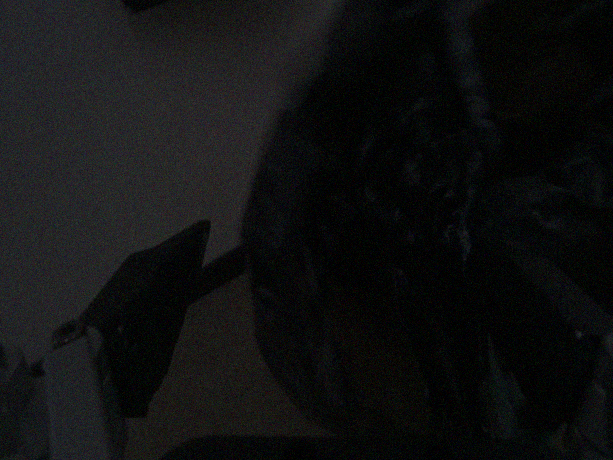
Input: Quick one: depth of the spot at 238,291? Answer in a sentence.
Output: Along the camera's viewing axis, the spot at 238,291 is 0.645 m out.
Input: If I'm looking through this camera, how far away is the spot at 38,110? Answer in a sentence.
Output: From where the picture was taken, the spot at 38,110 is about 0.426 m away.
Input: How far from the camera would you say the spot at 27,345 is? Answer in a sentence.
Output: The distance between the camera and the spot at 27,345 comes out to 0.516 m.
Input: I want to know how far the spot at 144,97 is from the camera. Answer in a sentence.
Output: The z-distance from the camera to the spot at 144,97 is 0.481 m.
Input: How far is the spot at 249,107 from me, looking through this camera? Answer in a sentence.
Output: The distance between the camera and the spot at 249,107 comes out to 0.565 m.
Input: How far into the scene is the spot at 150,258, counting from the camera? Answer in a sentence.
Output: From the viewpoint of this photo, the spot at 150,258 is 0.093 m away.
